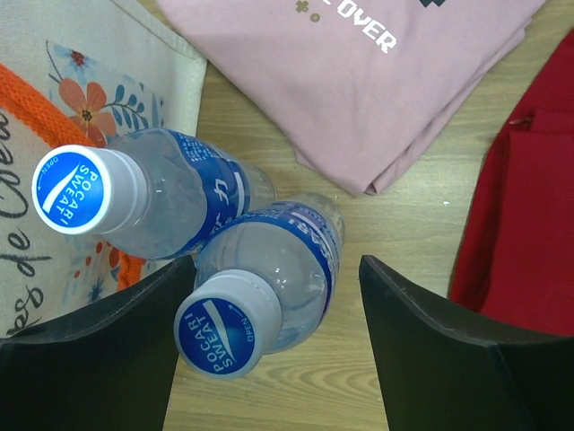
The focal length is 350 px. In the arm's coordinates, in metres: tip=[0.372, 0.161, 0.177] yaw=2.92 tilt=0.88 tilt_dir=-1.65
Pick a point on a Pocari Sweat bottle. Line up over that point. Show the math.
Pocari Sweat bottle: at (158, 190)
Spot straight below the gripper: (275, 264)
Offset right in the picture: about -0.041 m
Offset up in the picture: about 0.031 m
Picture right, in the arm's axes = (cos(yaw), sin(yaw)) = (cos(2.92), sin(2.92)) = (-0.976, 0.220)
Picture up, in the arm's axes = (-sin(yaw), cos(yaw)) = (-0.220, -0.976)
Move = offset right * picture right + offset up * picture up = -0.041 * (-0.976, 0.220) + 0.031 * (-0.220, -0.976) = (0.033, -0.039) m
New position = tip + move = (0.372, 0.161) + (0.033, -0.039) = (0.405, 0.122) m
Distance to move = sqrt(0.033^2 + (-0.039)^2) = 0.051 m
Lined up before the move (within 0.02 m)? 0.051 >= 0.02, so no
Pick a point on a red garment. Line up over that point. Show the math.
Red garment: at (513, 267)
Spot straight below the gripper: (275, 264)
Offset right in the picture: about 0.150 m
Offset up in the picture: about -0.018 m
Picture right, in the arm's axes = (cos(yaw), sin(yaw)) = (cos(2.92), sin(2.92)) = (-0.976, 0.220)
Picture up, in the arm's axes = (-sin(yaw), cos(yaw)) = (-0.220, -0.976)
Move = offset right * picture right + offset up * picture up = 0.150 * (-0.976, 0.220) + (-0.018) * (-0.220, -0.976) = (-0.142, 0.051) m
New position = tip + move = (0.372, 0.161) + (-0.142, 0.051) = (0.230, 0.212) m
Distance to move = sqrt((-0.142)^2 + 0.051^2) = 0.151 m
Lined up before the move (within 0.02 m)? 0.151 >= 0.02, so no
